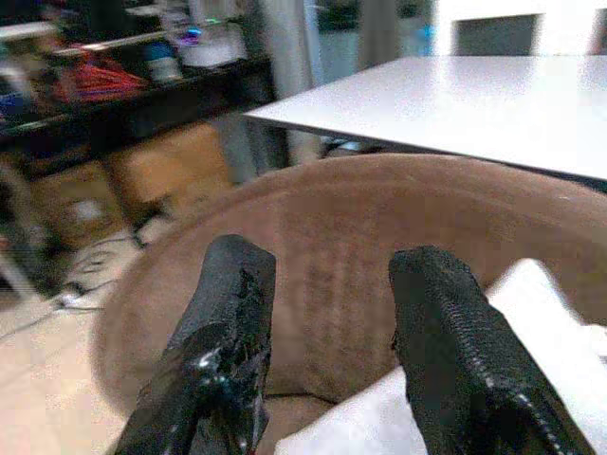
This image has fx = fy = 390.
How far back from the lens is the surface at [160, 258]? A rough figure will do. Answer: 57 cm.
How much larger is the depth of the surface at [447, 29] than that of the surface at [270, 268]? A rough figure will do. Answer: 104 cm.
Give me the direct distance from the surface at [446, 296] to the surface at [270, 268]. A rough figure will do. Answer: 4 cm.
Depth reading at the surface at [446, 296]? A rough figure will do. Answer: 7 cm.
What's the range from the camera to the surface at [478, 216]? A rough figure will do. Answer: 45 cm.
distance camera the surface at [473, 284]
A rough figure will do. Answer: 8 cm.
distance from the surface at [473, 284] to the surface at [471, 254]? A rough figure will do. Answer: 40 cm.
